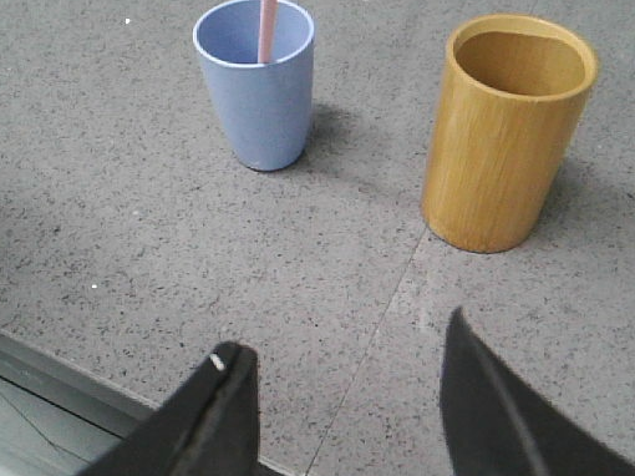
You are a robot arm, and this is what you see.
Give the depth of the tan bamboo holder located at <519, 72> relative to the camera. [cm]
38.5

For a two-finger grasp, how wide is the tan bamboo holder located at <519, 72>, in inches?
3.0

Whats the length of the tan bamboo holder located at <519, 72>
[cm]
14.7

